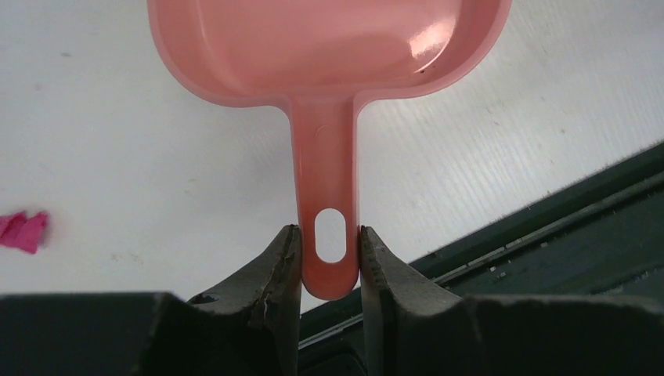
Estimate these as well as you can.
Query: Please tell me the depth of the spot at column 424, row 52 as seen from the camera. Roughly is fine. Write numbers in words.
Result: fifteen centimetres
Query: By what amount is the spot at column 551, row 31 deeper than the spot at column 400, row 37? Roughly is fine. Write numbers in words.
Result: nine centimetres
Query: How far away from the viewer does the spot at column 363, row 79 sit? Roughly is fine. Write numbers in words.
Result: fifteen centimetres
Query: Looking at this photo, what's the depth of the spot at column 545, row 79? Roughly is fine. Write numbers in words.
Result: twenty-four centimetres
Query: Depth to the spot at column 244, row 121, please. Roughly is fine. Write numbers in words.
Result: twenty-six centimetres
Query: In the actual world, the spot at column 551, row 31 is how far from the spot at column 545, row 79? Roughly is fine. Write numbers in words.
Result: three centimetres
